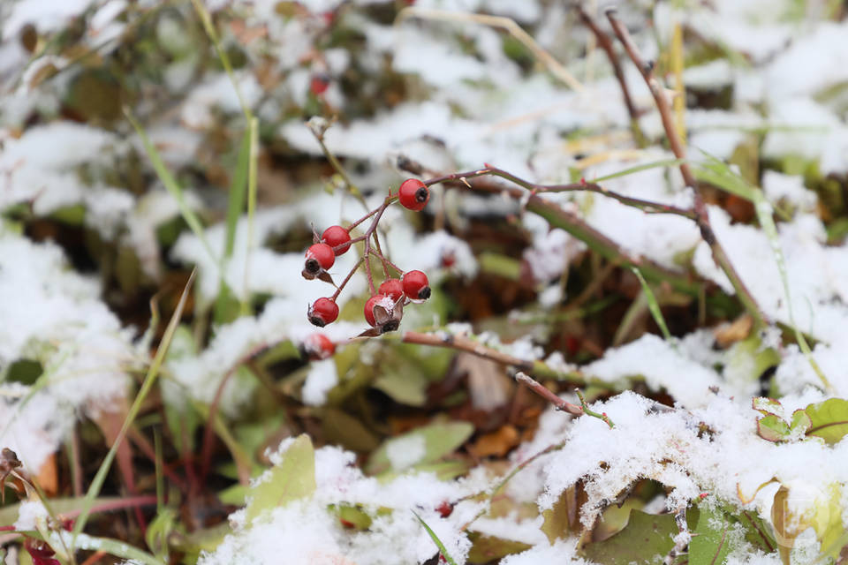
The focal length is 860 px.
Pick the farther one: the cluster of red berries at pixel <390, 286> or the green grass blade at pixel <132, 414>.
That would be the green grass blade.

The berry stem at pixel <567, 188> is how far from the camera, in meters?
The berry stem at pixel <567, 188> sits about 0.239 meters away.

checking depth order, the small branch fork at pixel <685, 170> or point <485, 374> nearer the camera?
The small branch fork at pixel <685, 170>.

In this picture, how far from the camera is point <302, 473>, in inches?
It's about 9.6 inches away.

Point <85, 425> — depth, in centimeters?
31.2 centimeters or so.

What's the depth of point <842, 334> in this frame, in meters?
The depth is 0.261 meters.

